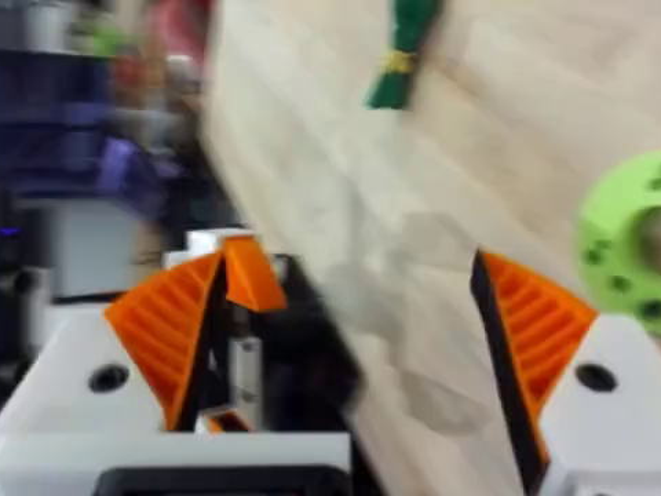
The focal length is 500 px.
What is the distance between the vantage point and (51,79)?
4.199 ft

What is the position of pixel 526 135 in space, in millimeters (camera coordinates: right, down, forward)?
(122, -70, 310)

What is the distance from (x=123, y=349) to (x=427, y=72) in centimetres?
32.9

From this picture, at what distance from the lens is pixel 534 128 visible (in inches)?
11.98

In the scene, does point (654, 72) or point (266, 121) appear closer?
point (654, 72)

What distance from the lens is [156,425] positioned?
10.4cm

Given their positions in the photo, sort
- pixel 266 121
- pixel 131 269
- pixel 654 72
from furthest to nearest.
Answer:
1. pixel 131 269
2. pixel 266 121
3. pixel 654 72

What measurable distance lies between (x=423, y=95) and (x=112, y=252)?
7.791ft

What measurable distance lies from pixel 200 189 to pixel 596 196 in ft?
2.731

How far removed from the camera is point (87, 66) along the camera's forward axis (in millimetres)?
1300

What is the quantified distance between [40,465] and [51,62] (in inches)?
56.20

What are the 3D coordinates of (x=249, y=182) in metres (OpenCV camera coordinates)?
(-0.118, -0.097, 0.742)

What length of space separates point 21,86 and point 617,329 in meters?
1.476

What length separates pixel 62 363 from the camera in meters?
0.120

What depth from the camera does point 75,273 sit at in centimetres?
237.8

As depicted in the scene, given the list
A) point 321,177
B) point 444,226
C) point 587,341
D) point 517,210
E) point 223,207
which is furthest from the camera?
point 223,207

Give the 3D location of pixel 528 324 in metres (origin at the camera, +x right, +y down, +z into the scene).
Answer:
(0.055, 0.021, 0.139)

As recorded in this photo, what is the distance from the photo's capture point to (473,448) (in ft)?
1.283

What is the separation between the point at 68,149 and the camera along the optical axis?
4.480 ft

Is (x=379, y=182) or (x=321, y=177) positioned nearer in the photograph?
(x=379, y=182)

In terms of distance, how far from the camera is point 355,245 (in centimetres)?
50.1

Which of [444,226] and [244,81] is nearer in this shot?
[444,226]

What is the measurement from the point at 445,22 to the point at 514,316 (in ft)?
0.933
